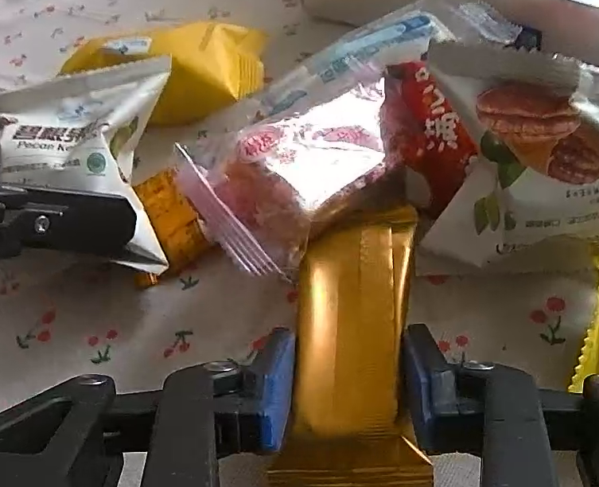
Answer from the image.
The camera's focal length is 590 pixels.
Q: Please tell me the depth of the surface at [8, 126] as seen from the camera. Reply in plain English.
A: The range from the camera to the surface at [8, 126] is 207 mm.
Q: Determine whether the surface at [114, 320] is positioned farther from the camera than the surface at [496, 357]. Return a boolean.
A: True
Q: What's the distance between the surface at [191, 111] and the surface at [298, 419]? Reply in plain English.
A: The direct distance between the surface at [191, 111] and the surface at [298, 419] works out to 177 mm.
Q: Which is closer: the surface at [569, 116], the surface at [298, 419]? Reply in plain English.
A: Looking at the surface at [569, 116] and the surface at [298, 419], what sits nearer the lens is the surface at [298, 419].
